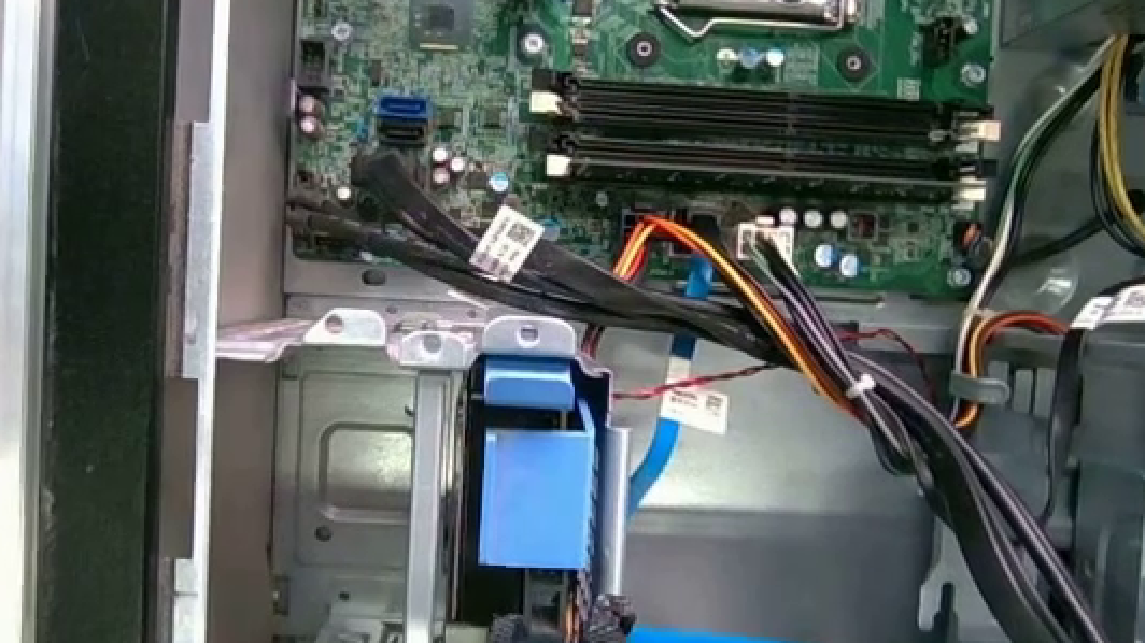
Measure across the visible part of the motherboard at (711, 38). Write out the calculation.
Real span ≈ 24.2 cm
Endpoints: (302, 28), (991, 46)
Span in the image = √((991 − 302)² + (46 − 28)²) = 689 px
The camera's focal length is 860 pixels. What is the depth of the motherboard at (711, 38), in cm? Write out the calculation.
Distance = focal length × real span / span in the image = 860 × 24.2 / 689 = 30.2 cm
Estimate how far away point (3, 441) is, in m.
0.315
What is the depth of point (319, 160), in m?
0.293
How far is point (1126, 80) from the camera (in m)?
0.312
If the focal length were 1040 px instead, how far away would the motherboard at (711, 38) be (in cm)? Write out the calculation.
Distance = focal length × real span / span in the image = 1040 × 24.2 / 689 = 36.5 cm
